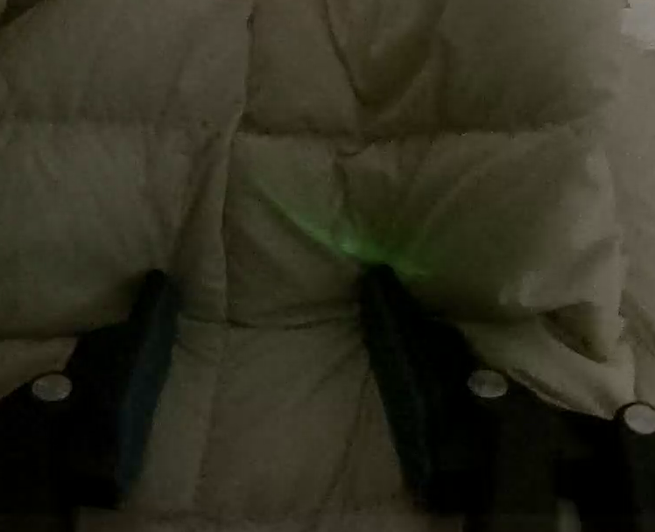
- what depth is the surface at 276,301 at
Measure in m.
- 0.111 meters
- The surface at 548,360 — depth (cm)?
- 9.2 centimeters
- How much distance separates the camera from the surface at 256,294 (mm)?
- 111 millimeters
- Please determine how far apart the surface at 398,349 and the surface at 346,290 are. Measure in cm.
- 2.4 centimeters
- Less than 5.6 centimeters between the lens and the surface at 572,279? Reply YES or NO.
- NO
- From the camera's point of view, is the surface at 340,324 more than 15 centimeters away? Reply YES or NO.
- NO
